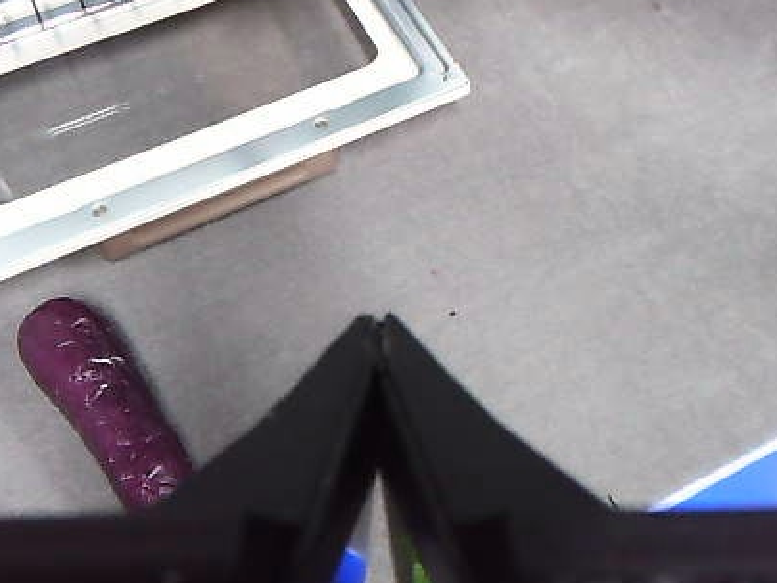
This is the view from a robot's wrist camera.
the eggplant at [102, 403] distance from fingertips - 314 mm
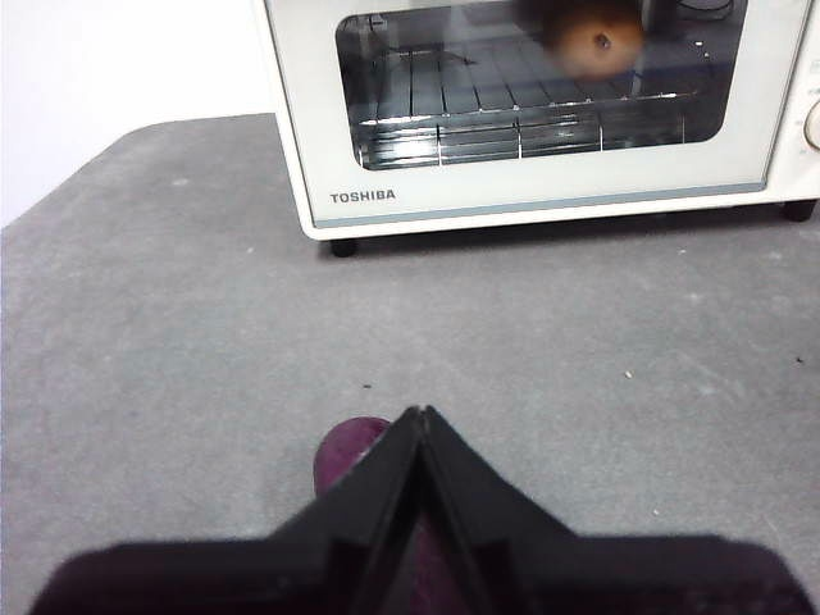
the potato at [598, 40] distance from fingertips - 287 mm
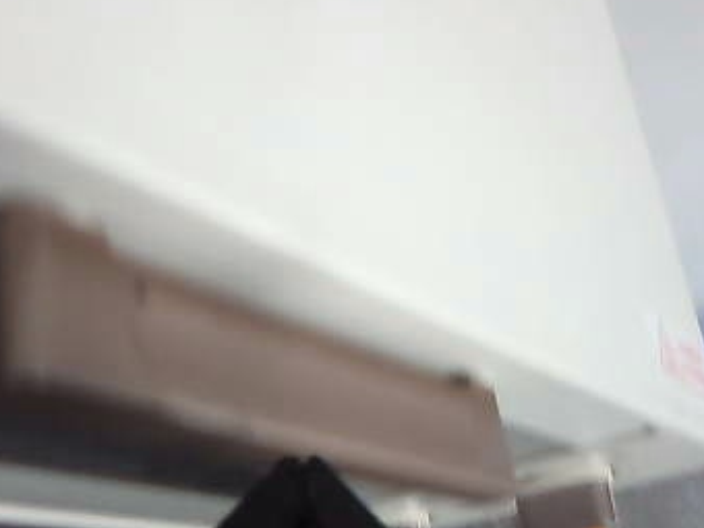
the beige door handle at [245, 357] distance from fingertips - 44 mm
